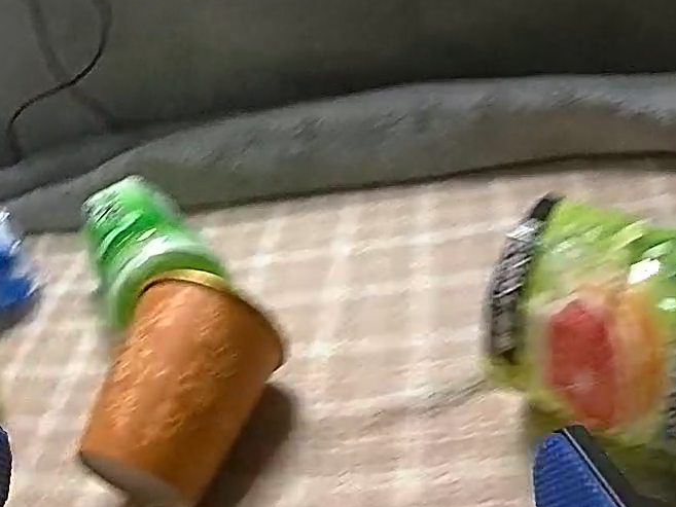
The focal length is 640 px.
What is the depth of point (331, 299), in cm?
32.7
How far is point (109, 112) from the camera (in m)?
0.457
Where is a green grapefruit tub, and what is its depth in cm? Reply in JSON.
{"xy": [635, 338], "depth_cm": 16.5}
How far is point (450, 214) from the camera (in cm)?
35.3
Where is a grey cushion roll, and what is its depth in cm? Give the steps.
Position in the image: (367, 143)
Edges: (316, 101), (329, 192)
Size in pixels = √((329 - 316)² + (192 - 101)²) = 92 px
Physical size ≈ 5.8 cm
Distance = focal length · physical size / size in pixels = 640 · 5.8 / 92 = 40.3 cm
